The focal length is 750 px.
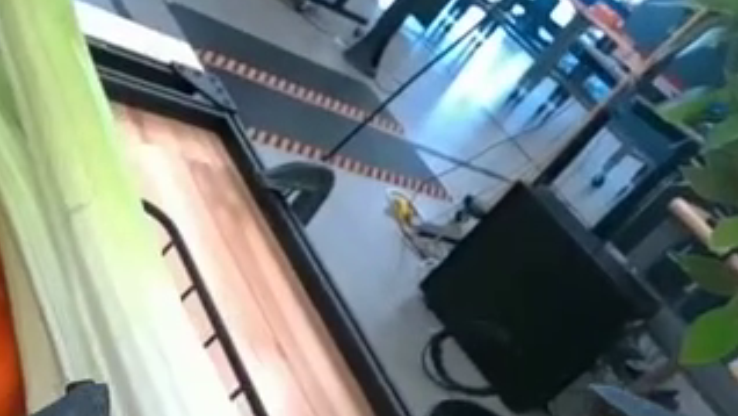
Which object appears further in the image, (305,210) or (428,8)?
(428,8)

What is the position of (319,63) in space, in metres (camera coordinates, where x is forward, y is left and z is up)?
(4.351, 0.298, 0.805)

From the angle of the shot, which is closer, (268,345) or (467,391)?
(268,345)

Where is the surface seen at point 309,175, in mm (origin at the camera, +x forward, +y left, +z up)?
(745, 60, 31)

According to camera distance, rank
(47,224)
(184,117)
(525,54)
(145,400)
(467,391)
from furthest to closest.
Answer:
(525,54), (467,391), (184,117), (47,224), (145,400)

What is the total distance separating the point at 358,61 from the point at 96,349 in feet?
15.831

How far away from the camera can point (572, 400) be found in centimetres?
288.6

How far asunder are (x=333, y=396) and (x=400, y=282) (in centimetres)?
231.8

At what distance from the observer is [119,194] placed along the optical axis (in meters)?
0.205

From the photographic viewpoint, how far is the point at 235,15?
408.6cm

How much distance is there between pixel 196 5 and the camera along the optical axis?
3814 mm

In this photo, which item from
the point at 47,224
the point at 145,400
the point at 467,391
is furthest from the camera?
the point at 467,391

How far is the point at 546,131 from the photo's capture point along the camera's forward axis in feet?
15.356

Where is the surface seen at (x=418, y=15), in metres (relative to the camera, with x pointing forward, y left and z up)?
(4.962, -0.295, 1.207)

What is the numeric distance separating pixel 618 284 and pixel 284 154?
138.7 cm

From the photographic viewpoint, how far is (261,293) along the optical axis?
599 mm

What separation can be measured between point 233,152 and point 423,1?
172.99 inches

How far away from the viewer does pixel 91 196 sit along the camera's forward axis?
0.199 meters

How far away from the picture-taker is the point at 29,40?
0.688 feet

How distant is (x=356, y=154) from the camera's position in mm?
3614

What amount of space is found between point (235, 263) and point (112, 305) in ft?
1.412

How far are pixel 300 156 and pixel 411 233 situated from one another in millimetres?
583

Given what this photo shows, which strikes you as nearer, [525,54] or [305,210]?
[305,210]
